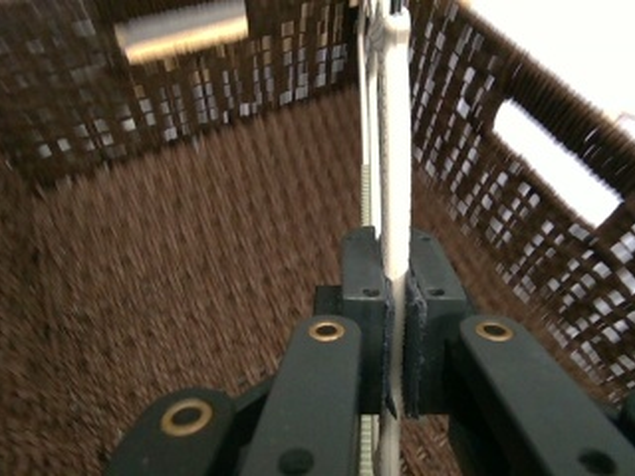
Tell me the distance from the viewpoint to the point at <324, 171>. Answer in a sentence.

The distance between the lens and the point at <324, 171> is 30.6 centimeters.

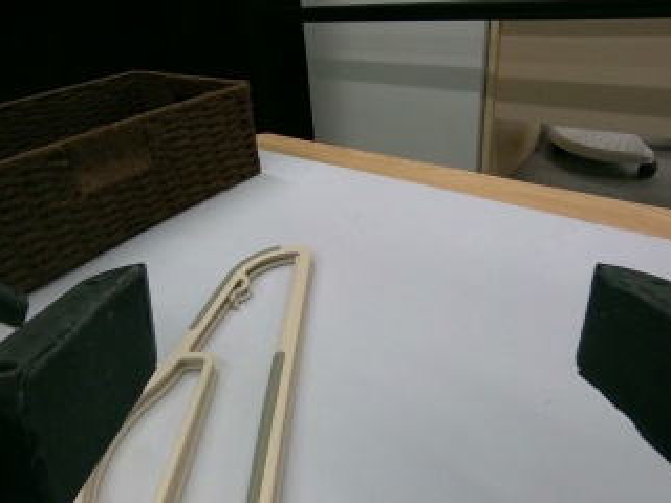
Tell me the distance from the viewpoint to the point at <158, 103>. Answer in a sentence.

The distance between the lens and the point at <158, 103> is 67.5 centimeters.

